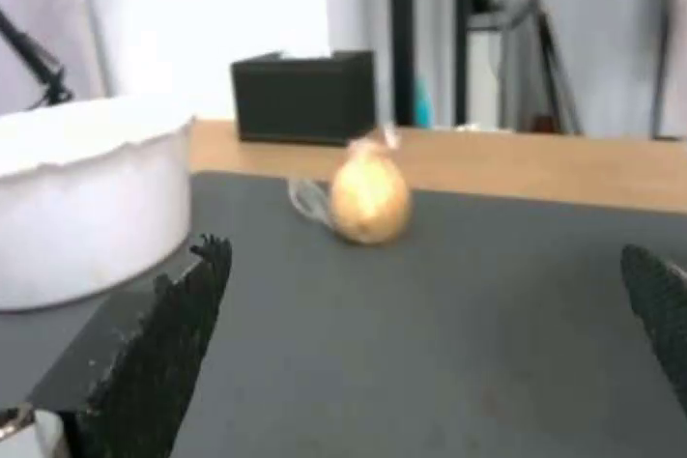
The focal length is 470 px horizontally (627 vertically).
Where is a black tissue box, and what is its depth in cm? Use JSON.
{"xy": [319, 99], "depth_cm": 70.5}
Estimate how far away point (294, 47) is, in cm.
76.2
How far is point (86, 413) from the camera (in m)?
0.070
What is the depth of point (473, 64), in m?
1.754
